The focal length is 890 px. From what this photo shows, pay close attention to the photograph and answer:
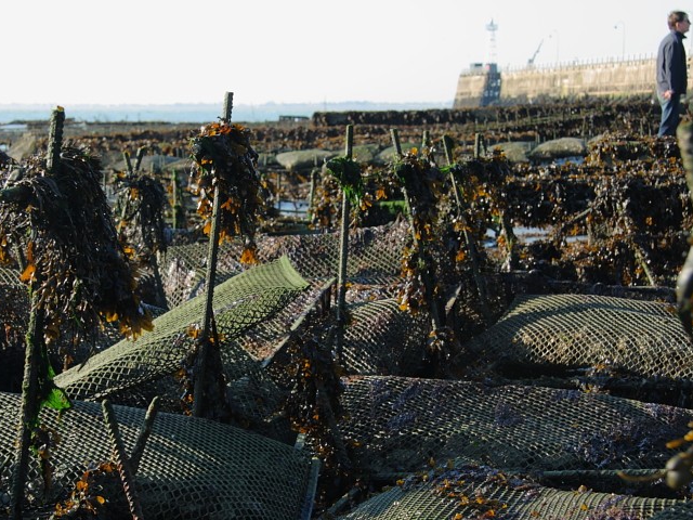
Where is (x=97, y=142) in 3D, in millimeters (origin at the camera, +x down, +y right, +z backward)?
(-4069, -8600, -31070)

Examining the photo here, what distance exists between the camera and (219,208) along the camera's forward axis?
5.08 meters

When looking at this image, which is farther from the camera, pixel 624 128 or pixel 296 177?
pixel 624 128

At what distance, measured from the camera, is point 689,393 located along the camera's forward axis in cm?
594

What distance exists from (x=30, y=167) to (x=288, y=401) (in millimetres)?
2130

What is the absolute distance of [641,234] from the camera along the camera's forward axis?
27.3 feet

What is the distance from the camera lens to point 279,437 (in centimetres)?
534

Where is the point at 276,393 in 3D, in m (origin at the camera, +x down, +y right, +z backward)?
(0.83, -0.44, -5.57)

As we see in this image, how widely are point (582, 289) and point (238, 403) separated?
11.5ft

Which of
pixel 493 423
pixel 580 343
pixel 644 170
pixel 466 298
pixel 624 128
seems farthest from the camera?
pixel 624 128

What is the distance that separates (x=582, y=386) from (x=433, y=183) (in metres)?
1.83

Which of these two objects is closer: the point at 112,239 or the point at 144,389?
the point at 112,239

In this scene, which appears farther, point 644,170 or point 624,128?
point 624,128

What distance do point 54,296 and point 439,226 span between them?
12.9 ft

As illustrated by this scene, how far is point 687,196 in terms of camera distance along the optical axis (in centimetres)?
818

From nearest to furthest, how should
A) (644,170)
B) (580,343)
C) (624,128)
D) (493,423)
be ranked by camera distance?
1. (493,423)
2. (580,343)
3. (644,170)
4. (624,128)

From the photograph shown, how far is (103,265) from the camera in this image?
3856 mm

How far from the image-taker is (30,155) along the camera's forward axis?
13.5 ft

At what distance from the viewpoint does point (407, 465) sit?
194 inches

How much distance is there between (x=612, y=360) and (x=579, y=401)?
95 cm

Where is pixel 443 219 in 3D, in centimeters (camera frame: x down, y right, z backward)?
(-36, 86, -786)

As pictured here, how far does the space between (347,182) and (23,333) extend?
8.55 ft

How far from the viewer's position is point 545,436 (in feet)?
16.4
